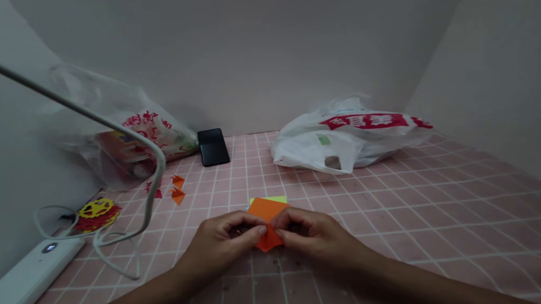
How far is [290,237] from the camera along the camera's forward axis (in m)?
0.192

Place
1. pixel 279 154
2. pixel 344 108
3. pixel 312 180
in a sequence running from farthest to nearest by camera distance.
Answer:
pixel 344 108, pixel 312 180, pixel 279 154

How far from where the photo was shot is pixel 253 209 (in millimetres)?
294

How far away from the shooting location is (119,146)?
346mm

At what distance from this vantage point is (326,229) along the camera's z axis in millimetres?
188

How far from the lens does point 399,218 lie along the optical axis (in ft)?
0.929

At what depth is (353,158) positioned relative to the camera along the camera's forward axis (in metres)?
0.325

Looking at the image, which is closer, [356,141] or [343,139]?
[343,139]

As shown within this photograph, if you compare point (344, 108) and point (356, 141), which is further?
point (344, 108)

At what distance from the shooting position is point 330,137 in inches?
13.93

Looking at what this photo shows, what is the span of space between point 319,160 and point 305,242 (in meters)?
0.185

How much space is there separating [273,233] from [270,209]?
0.294 ft

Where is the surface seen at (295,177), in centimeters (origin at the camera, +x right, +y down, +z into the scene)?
(5.6, 8.0, 38.8)

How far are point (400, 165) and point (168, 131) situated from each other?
558 mm

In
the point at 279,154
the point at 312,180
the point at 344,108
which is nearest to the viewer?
the point at 279,154

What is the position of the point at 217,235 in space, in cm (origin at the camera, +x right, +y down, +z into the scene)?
(-6.1, 12.8, 17.5)

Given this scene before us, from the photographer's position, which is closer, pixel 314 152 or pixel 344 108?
pixel 314 152

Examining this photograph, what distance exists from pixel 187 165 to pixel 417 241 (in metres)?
0.528

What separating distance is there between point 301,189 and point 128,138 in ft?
1.400

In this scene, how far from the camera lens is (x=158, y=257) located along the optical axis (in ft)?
0.769

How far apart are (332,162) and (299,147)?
0.355 feet

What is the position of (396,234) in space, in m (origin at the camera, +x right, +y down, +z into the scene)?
(0.190, 0.167, 0.259)

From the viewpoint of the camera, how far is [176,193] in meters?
0.349
